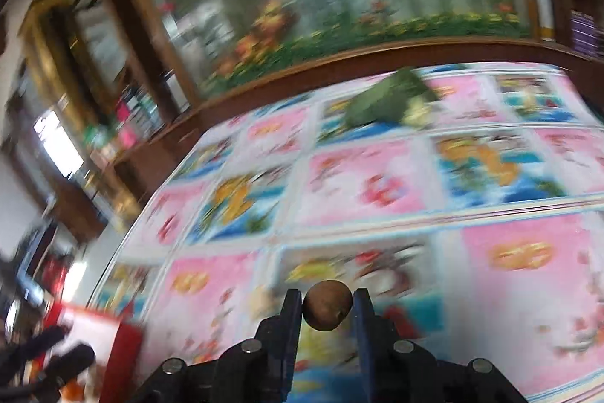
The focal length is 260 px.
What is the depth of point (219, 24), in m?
0.91
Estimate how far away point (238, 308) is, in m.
0.20
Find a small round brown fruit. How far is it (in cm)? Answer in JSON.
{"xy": [327, 305], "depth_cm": 12.0}
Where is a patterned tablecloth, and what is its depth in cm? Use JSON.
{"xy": [541, 291], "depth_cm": 12.4}
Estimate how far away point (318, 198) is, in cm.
25.7
